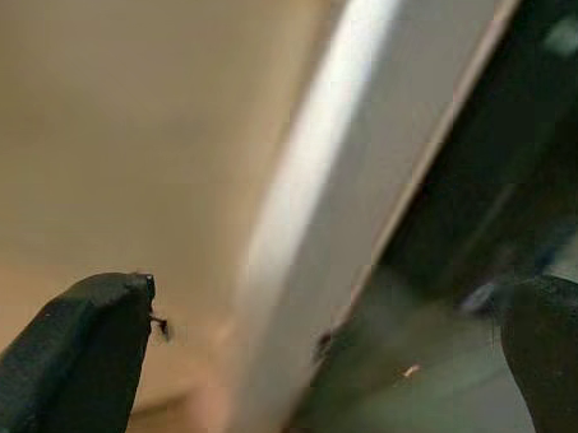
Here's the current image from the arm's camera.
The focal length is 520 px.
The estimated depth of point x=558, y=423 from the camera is 81 mm.
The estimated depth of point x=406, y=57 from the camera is 460 mm.
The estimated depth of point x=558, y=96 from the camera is 925 mm.
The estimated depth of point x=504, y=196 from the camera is 1048 mm.
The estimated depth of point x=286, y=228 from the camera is 544 mm.
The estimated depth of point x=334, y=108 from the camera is 473 mm.
